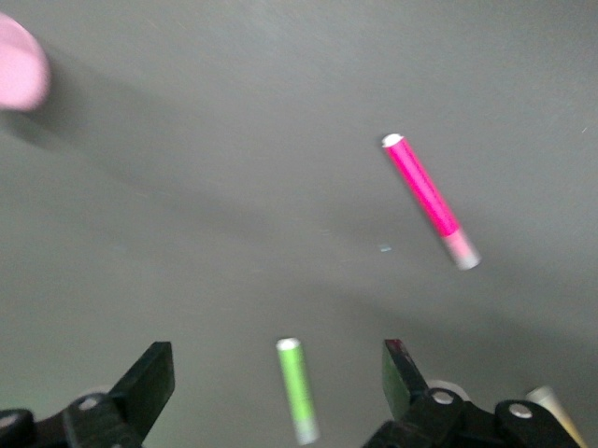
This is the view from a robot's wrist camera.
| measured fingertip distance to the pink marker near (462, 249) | 21.6 centimeters. |
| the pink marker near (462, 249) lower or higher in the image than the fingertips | Higher. |
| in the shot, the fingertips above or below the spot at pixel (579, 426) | Above. |
